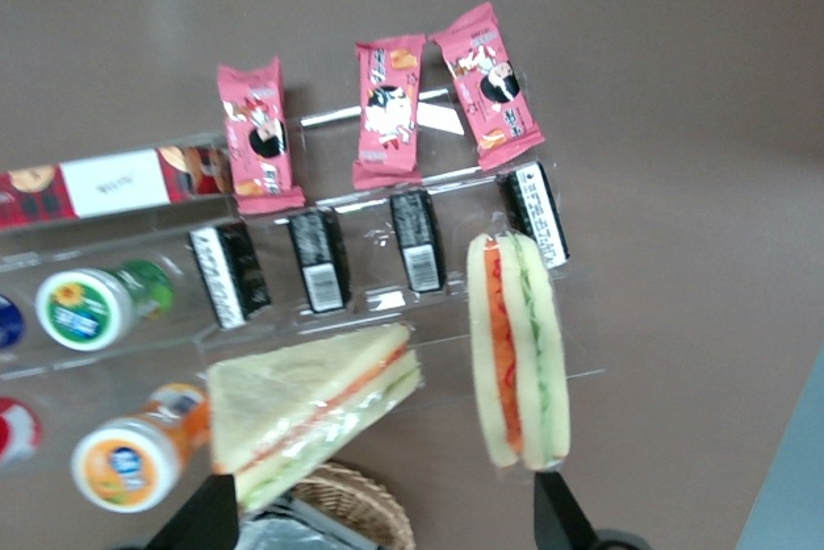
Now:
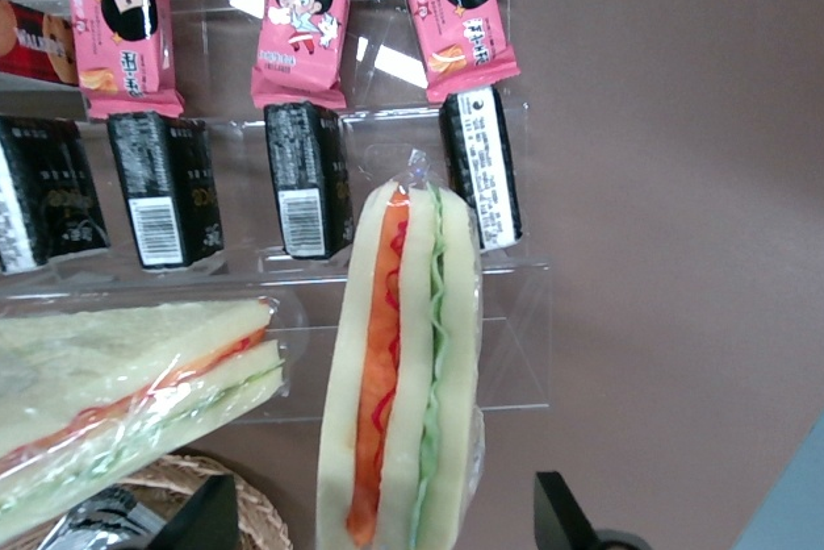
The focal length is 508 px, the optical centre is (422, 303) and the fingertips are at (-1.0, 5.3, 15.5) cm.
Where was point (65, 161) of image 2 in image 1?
[247, 249]
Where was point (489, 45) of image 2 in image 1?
[521, 125]
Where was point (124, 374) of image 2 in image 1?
[340, 378]
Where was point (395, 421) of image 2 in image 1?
[521, 379]
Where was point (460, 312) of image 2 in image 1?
[546, 310]
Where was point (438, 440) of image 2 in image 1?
[549, 386]
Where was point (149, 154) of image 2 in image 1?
[316, 237]
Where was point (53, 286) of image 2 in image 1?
[248, 334]
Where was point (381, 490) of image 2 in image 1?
[521, 419]
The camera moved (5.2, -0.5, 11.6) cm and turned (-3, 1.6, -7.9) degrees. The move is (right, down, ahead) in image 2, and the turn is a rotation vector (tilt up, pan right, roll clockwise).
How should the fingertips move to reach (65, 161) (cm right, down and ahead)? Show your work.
Same point in image 1: (247, 249)
Lens distortion: small
Without the rotation = (247, 249) rotated by (3, -1.6, 7.9) degrees = (241, 196)
Parallax in x = 241 − 65 = 176 px
Pixels from centre = 241 − 422 = -181 px
Depth = (focal length × move right − pixels from centre × move ahead) ÷ parallax = (508 × 5.2 − (-181) × 11.6) ÷ 176 = (2641.6 − (-2099.6)) ÷ 176 = 4741.2 ÷ 176 = 26.9 cm
Right of the camera ≈ -19.2 cm
Down from the camera ≈ -7.6 cm
From the fingertips = (right, down, depth) − fingertips = (-19.2, -7.6, 26.9) − (-1.0, 5.3, 15.5) = (-18.2, -12.9, 11.4) cm
If I closed now, would that point be between the fingertips? no
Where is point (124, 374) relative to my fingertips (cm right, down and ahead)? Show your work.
Same point in image 1: (340, 378)
Lens distortion: small
Without the rotation = (340, 378) rotated by (3, -1.6, 7.9) degrees = (318, 338)
Parallax in x = 318 − 124 = 194 px
Pixels from centre = 318 − 422 = -104 px
Depth = (focal length × move right − pixels from centre × move ahead) ÷ parallax = (508 × 5.2 − (-104) × 11.6) ÷ 194 = (2641.6 − (-1206.4)) ÷ 194 = 3848 ÷ 194 = 19.8 cm
Right of the camera = (x − centre x) × depth ÷ focal length = (124 − 422) × 19.8 ÷ 508 = -11.6 cm
Down from the camera = (y − centre y) × depth ÷ focal length = (374 − 303) × 19.8 ÷ 508 = 2.8 cm
From the fingertips = (right, down, depth) − fingertips = (-11.6, 2.8, 19.8) − (-1.0, 5.3, 15.5) = (-10.6, -2.5, 4.3) cm
If I closed now, would that point be between the fingertips? no
